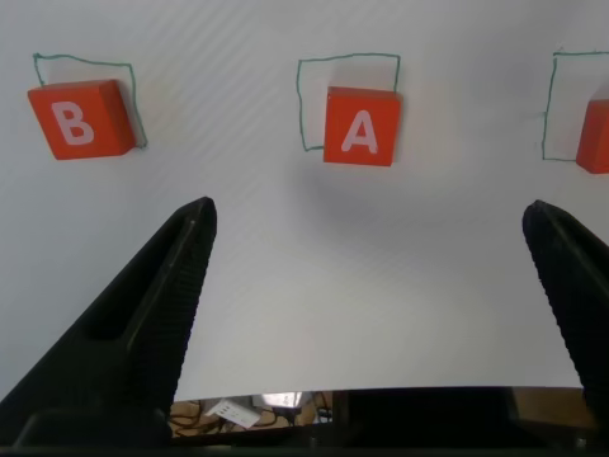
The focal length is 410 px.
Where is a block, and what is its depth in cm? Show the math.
Pixel: (79, 108)
Endpoints: (78, 83), (85, 157)
Apparent span = sqrt((85 - 78)^2 + (157 - 83)^2) = 74 px
Actual span ≈ 3.0 cm
Distance = focal length * actual span / apparent span = 410 * 3.0 / 74 = 16.6 cm
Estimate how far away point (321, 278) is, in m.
0.22
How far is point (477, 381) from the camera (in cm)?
26.4
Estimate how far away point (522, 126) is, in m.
0.18
